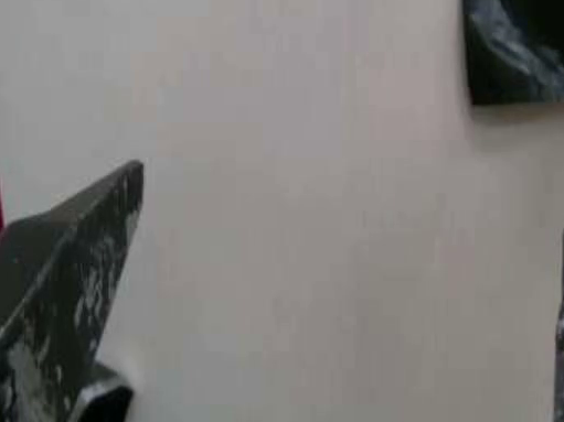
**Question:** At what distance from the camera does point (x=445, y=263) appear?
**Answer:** roughly 46.8cm

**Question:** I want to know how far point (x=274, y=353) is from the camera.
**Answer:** roughly 51.4cm

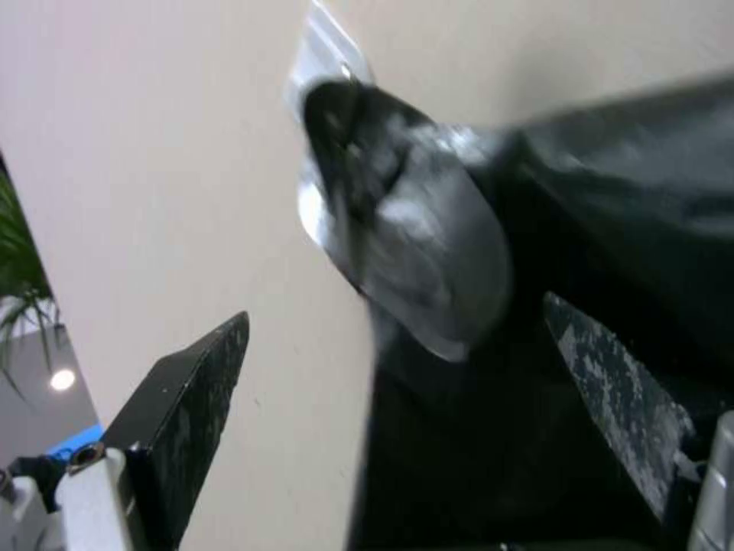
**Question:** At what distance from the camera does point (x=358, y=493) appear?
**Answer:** roughly 21.6cm

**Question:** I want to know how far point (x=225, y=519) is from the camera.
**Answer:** roughly 33.7cm

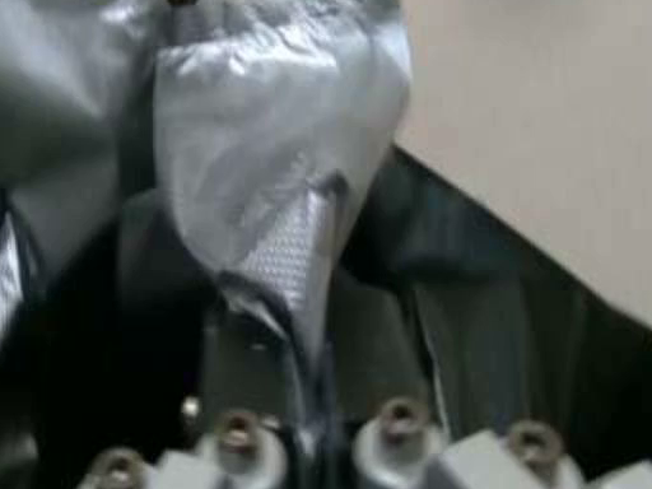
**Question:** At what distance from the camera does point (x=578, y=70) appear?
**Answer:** roughly 29.4cm

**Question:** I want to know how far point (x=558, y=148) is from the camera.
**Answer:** roughly 29.8cm

